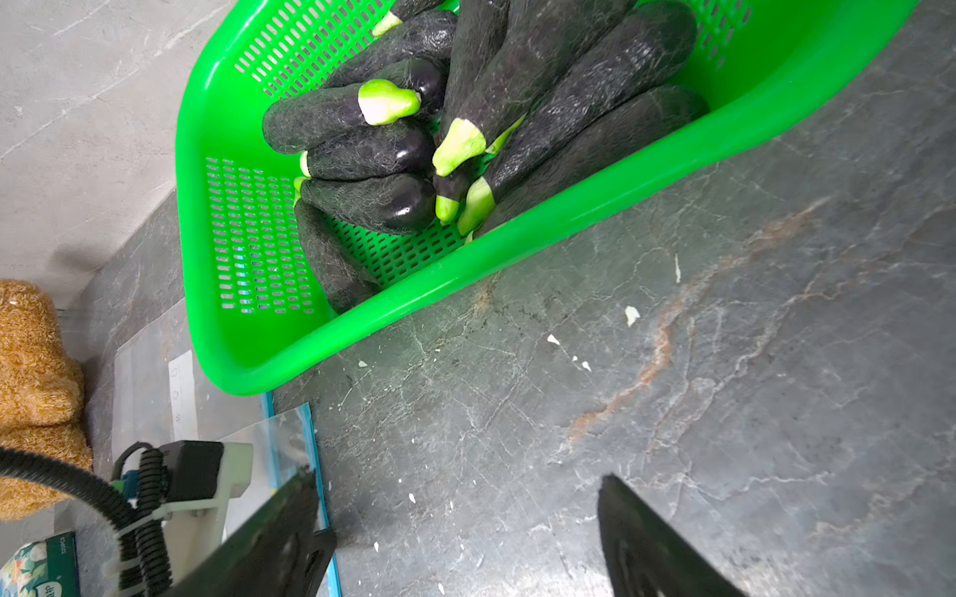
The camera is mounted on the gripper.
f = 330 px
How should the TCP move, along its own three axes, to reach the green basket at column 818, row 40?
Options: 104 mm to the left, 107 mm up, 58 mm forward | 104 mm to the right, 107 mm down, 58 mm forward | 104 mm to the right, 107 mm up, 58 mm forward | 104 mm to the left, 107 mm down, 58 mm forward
104 mm to the right, 107 mm up, 58 mm forward
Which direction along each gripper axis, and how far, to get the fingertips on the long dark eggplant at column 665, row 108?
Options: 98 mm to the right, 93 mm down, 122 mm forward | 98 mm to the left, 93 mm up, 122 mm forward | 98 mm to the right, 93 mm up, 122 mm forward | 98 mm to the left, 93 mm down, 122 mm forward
98 mm to the right, 93 mm up, 122 mm forward
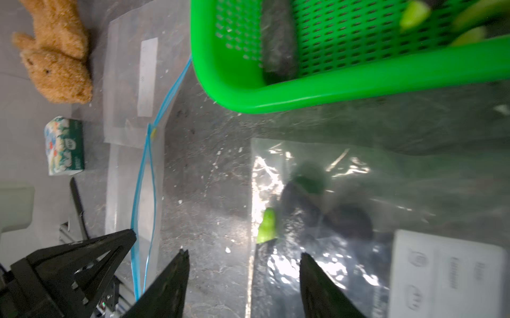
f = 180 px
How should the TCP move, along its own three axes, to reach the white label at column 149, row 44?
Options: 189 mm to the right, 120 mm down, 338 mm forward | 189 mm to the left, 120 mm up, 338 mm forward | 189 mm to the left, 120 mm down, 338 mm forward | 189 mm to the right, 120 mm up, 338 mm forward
189 mm to the left, 120 mm up, 338 mm forward
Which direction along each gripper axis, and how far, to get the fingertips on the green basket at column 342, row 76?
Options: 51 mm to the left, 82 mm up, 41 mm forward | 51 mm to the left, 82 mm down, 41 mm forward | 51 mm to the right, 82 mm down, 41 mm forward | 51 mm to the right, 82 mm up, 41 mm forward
51 mm to the right, 82 mm up, 41 mm forward
